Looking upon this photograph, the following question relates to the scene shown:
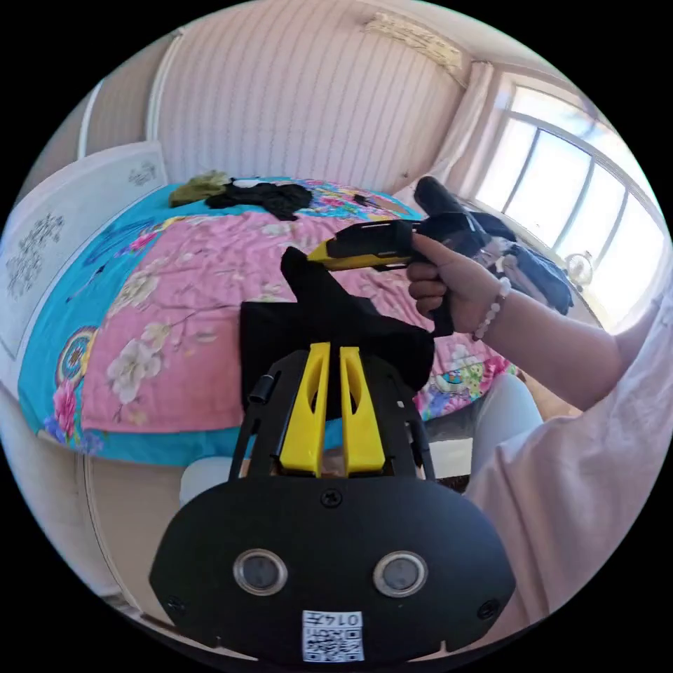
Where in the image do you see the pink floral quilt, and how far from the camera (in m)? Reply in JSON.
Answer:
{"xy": [188, 280], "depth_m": 0.467}

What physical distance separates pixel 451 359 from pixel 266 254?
2.244 ft

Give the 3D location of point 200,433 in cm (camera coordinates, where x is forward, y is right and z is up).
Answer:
(29.3, -25.9, -16.7)

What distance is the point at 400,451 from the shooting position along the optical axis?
64 millimetres

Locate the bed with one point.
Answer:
(49,350)

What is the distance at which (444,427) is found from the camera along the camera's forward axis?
2.462 feet

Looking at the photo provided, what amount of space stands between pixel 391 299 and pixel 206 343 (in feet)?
1.75

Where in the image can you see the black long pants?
(330, 327)

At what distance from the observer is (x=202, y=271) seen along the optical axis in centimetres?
50.0

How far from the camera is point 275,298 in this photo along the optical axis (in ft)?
1.61

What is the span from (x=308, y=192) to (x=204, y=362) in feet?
4.38

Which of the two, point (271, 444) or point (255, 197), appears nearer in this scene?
point (271, 444)

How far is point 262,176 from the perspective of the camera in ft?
5.03

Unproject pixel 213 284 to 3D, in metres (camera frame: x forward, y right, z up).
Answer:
(0.469, -0.349, 0.162)

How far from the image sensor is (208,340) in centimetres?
37.4

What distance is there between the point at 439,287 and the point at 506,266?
2.726 feet

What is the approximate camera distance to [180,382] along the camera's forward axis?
0.31 meters

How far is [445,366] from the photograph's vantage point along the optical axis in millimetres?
507

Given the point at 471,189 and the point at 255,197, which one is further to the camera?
the point at 471,189
